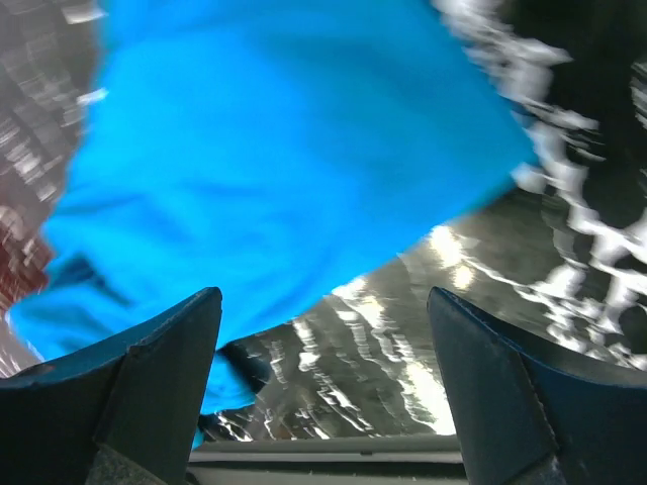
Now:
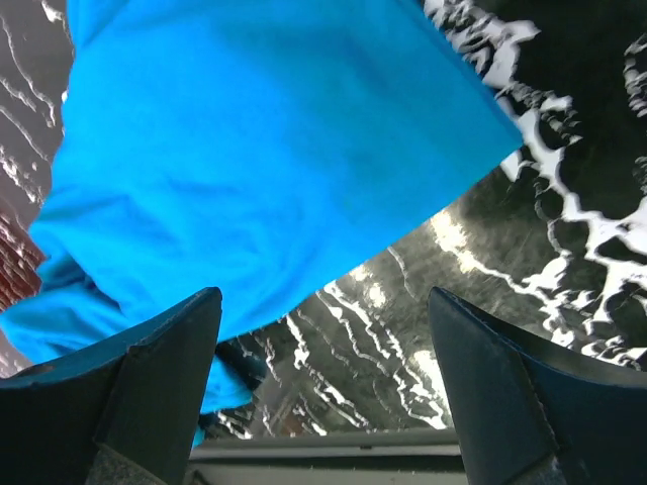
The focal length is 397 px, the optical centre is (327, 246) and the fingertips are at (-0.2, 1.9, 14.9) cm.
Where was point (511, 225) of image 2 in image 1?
[520, 234]
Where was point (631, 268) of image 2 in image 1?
[636, 277]
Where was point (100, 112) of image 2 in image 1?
[124, 114]
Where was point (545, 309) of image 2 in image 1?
[550, 316]
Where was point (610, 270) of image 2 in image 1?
[615, 279]
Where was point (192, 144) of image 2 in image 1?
[217, 146]
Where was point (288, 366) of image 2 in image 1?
[293, 368]
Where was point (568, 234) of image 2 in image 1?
[573, 242]
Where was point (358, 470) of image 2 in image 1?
[358, 476]
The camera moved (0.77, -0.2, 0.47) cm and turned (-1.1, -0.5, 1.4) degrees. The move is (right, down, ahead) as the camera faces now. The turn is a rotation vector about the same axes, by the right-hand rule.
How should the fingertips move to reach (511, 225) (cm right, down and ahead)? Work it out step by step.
In image 1: (520, 234)
Lens distortion: small
With the camera's turn undone = (520, 234) rotated by (1.1, 0.5, -1.4) degrees = (524, 222)
Shift in x = 524 - 511 = 13 px
Pixels from centre = 524 - 327 = 197 px
Depth = (focal length * move right - pixels from centre * move ahead) / shift = (397 * 0.77 - 197 * 0.47) / 13 = (305.69 - 92.59) / 13 = 213.1 / 13 = 16.4 cm
Right of the camera = (x - centre x) * depth / focal length = (511 - 327) * 16.4 / 397 = 7.6 cm
Down from the camera = (y - centre y) * depth / focal length = (225 - 246) * 16.4 / 397 = -0.9 cm
From the fingertips = (right, down, depth) - fingertips = (7.6, -0.9, 16.4) - (-0.2, 1.9, 14.9) = (7.8, -2.8, 1.5) cm
Between the fingers? no
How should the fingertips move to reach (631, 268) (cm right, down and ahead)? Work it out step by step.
In image 1: (636, 277)
Lens distortion: small
With the camera's turn undone = (636, 277) rotated by (1.1, 0.5, -1.4) degrees = (642, 262)
Shift in x = 642 - 631 = 11 px
Pixels from centre = 642 - 327 = 315 px
Depth = (focal length * move right - pixels from centre * move ahead) / shift = (397 * 0.77 - 315 * 0.47) / 11 = (305.69 - 148.05) / 11 = 157.64 / 11 = 14.3 cm
Right of the camera: about 11.1 cm
Down from the camera: about 0.8 cm
From the fingertips = (right, down, depth) - fingertips = (11.1, 0.8, 14.3) - (-0.2, 1.9, 14.9) = (11.3, -1.1, -0.6) cm
Between the fingers? no
